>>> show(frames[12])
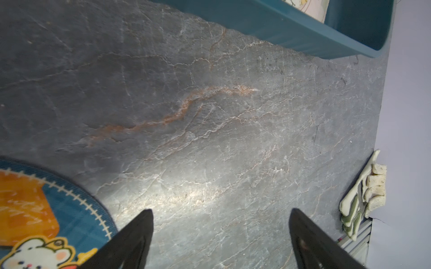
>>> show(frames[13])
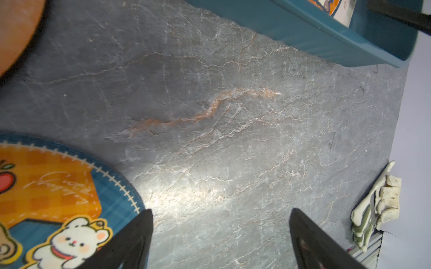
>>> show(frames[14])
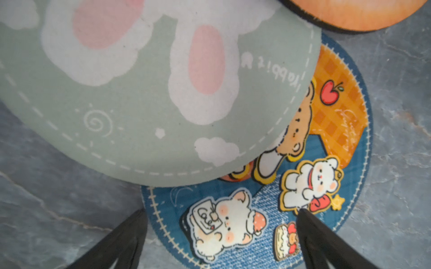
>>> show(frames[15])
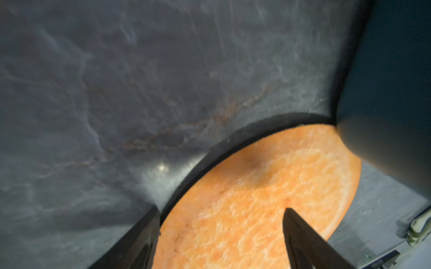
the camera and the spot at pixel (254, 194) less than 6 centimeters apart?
no
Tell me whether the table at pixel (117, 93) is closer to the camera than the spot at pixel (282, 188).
yes
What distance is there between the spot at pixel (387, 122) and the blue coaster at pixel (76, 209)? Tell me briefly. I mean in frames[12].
I get 67.7 centimeters.
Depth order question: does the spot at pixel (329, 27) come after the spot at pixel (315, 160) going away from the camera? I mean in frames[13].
no
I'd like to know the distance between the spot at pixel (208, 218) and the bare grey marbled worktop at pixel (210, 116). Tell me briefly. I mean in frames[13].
About 10.5 centimeters.
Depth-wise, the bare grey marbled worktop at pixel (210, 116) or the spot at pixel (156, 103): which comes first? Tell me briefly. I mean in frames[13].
The spot at pixel (156, 103), it seems.
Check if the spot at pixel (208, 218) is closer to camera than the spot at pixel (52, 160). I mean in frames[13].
no
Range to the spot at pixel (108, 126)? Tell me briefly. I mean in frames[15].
It's 6.6 centimeters away.
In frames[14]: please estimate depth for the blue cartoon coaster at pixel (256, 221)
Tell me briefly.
Around 11.5 centimeters.
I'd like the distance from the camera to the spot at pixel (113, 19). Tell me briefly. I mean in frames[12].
It's 11.2 centimeters away.
